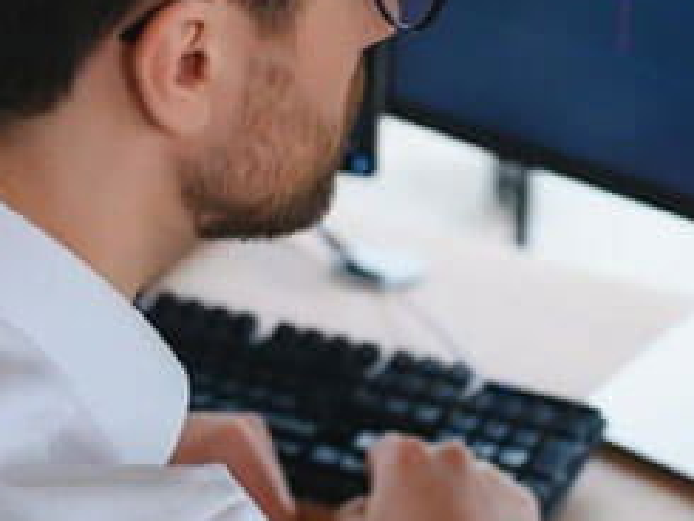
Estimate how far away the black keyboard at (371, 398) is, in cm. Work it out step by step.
Edge pixels: (141, 312), (605, 424)
True size ≈ 31.3 cm
Size in the image = sqrt((605 - 141)^2 + (424 - 312)^2) = 477 px
Focal length ≈ 1910 px
Distance = focal length * true size / size in the image = 1910 * 31.3 / 477 = 125.3 cm
